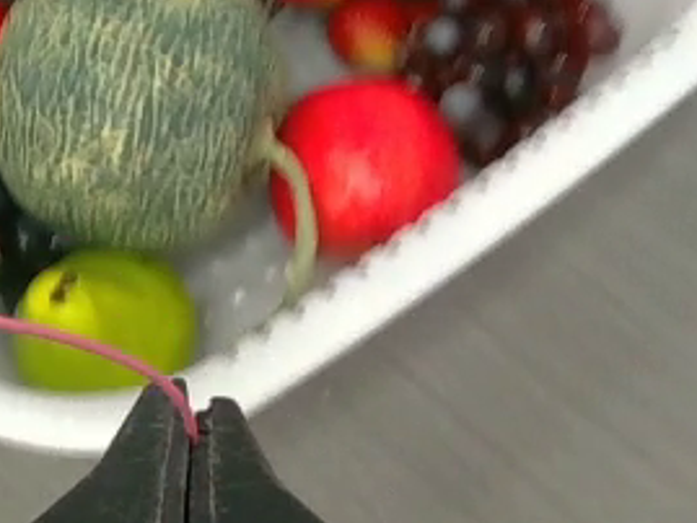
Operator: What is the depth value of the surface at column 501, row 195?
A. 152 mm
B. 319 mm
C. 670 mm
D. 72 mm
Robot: B. 319 mm
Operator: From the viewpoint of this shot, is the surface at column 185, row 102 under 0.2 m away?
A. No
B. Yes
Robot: A. No
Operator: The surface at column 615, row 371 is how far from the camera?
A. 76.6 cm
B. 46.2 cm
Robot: B. 46.2 cm
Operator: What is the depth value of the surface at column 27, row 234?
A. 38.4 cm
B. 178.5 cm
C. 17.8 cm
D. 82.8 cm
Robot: A. 38.4 cm
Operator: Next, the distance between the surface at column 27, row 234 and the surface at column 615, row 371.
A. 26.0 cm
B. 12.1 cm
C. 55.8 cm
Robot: A. 26.0 cm
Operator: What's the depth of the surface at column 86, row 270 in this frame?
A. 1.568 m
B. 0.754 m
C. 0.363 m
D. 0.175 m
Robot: C. 0.363 m
